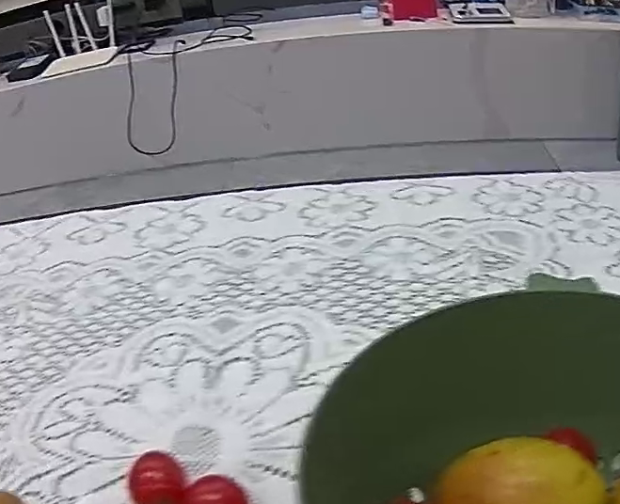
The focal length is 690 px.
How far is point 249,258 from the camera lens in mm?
523

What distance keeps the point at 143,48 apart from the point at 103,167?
0.343 m

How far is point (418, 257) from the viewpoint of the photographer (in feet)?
1.631

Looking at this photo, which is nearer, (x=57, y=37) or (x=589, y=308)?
(x=589, y=308)

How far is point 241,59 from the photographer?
1.718m

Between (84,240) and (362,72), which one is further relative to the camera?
(362,72)

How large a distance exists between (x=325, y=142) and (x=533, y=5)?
2.186 ft

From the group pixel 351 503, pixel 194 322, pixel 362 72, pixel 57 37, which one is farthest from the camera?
pixel 57 37

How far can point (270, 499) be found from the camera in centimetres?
31.7

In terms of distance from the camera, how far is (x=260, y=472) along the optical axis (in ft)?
1.092

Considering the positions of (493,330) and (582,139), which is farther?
(582,139)

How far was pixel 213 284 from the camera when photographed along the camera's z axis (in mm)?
495

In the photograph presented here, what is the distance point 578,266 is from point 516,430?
0.643ft

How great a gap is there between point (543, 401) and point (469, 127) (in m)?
1.543

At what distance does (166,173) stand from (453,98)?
75.8cm

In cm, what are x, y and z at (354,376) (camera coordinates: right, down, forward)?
(1.7, 4.8, 26.8)

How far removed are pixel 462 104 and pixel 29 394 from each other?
1510 mm

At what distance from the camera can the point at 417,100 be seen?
5.714ft

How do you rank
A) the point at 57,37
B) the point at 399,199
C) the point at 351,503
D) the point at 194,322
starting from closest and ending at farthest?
the point at 351,503 < the point at 194,322 < the point at 399,199 < the point at 57,37

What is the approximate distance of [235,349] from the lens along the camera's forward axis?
0.425 m

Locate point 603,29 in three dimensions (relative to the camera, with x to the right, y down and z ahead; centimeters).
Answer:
(71.8, -58.3, 160.2)

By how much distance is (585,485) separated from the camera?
23.5cm

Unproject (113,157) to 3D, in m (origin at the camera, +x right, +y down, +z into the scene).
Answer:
(-0.525, -0.267, 1.851)
